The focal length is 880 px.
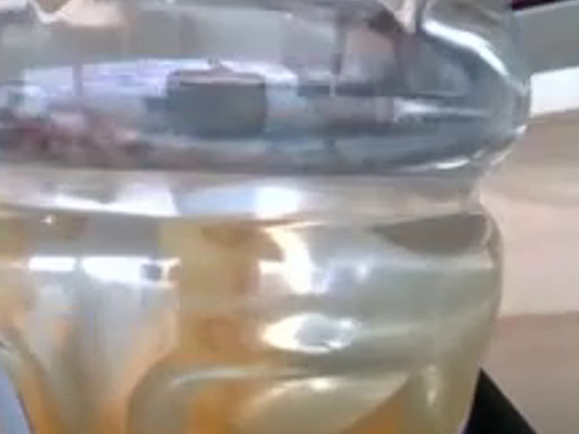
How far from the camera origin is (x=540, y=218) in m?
0.56

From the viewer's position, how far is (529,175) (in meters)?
0.56

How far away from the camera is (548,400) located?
0.50 meters

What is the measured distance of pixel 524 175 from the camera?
55.6 centimetres
